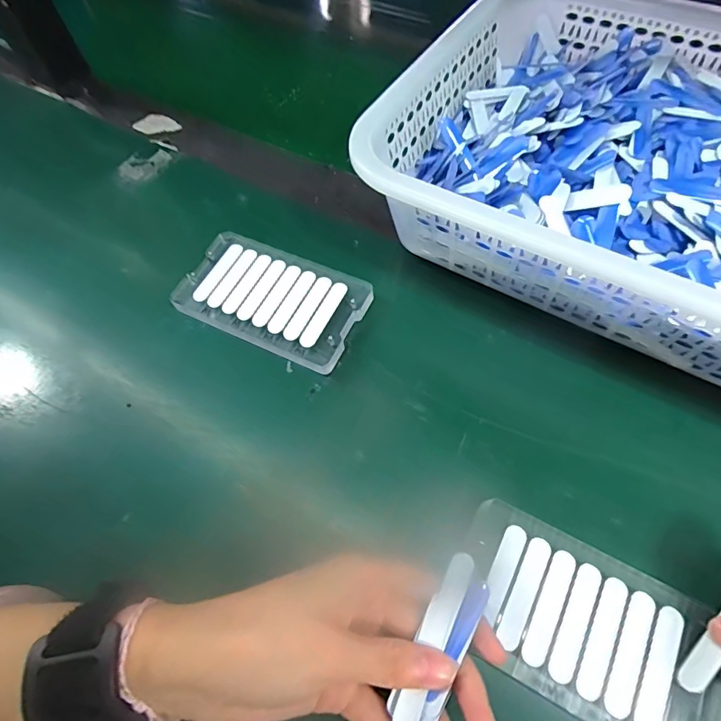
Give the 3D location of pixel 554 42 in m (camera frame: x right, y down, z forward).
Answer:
(0.157, -0.257, 0.364)

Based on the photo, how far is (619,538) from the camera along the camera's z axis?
0.225 metres

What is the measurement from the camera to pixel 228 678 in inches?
6.57

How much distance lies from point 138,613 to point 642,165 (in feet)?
1.174

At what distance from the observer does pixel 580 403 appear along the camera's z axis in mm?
272

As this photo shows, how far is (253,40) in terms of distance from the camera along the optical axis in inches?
46.15

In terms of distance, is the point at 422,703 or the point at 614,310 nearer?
the point at 422,703

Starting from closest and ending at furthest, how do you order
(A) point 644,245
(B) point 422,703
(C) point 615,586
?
(B) point 422,703 → (C) point 615,586 → (A) point 644,245

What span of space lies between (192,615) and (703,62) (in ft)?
1.535

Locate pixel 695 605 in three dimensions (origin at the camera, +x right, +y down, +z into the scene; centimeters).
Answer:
(15.1, 11.1, 20.4)

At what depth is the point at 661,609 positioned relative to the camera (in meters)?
0.203

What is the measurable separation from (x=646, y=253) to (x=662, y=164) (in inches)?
2.68

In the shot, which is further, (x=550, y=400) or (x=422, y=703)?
(x=550, y=400)

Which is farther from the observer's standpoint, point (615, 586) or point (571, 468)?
point (571, 468)

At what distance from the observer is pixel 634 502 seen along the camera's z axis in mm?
237

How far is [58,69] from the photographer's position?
449 mm

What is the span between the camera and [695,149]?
27.5 cm

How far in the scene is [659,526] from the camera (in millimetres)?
229

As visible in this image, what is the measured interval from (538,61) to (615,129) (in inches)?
4.77

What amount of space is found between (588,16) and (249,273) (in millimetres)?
324

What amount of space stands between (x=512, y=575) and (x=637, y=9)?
0.400 m

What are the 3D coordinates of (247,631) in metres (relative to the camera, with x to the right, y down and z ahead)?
(-0.044, 0.104, 0.174)

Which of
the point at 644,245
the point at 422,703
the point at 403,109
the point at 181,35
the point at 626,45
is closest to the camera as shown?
the point at 422,703
